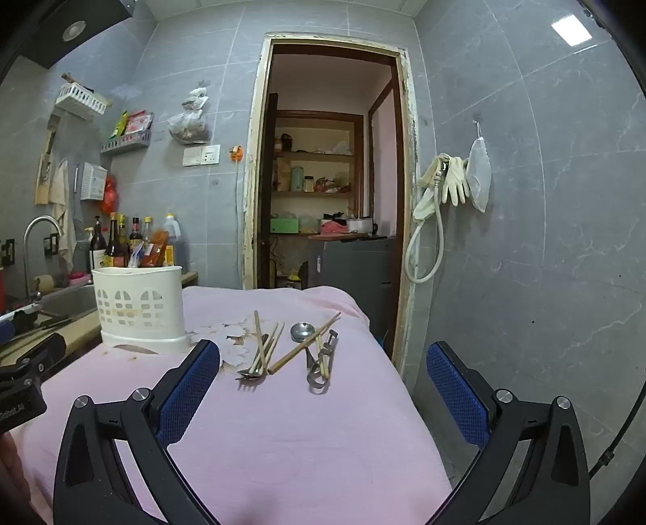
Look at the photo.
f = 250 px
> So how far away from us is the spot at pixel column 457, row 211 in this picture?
About 88.6 cm.
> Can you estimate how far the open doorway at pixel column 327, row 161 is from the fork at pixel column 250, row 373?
About 232.5 cm.
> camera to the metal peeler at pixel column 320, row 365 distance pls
About 30.4 cm.
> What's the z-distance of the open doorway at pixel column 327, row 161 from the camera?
About 227.9 cm.
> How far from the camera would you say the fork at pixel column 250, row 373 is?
About 29.3 cm.
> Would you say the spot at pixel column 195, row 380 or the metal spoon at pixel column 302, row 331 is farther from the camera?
The metal spoon at pixel column 302, row 331.
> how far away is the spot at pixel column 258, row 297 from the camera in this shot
About 62.7 cm.
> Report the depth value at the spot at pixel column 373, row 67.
About 151.5 cm.
